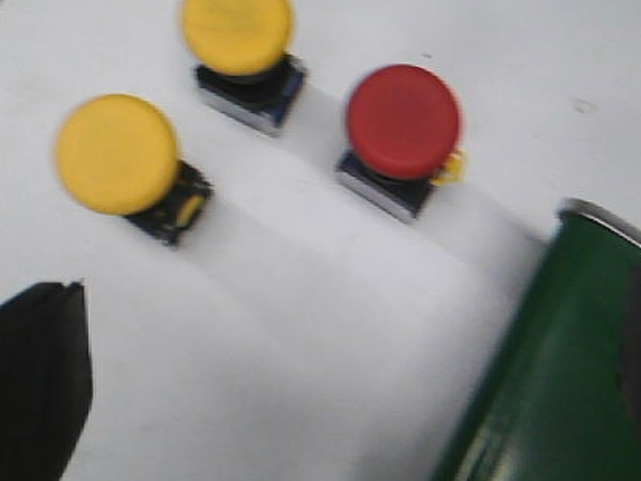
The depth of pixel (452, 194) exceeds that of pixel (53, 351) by 22.1 cm.
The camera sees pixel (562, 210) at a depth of 25.0 cm.
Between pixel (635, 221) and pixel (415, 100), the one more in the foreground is pixel (415, 100).
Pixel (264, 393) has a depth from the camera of 30.0 cm.
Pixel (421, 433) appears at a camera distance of 29.7 cm.
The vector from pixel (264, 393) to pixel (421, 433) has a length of 6.1 cm.
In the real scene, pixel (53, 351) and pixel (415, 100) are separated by 17.1 cm, point to point.
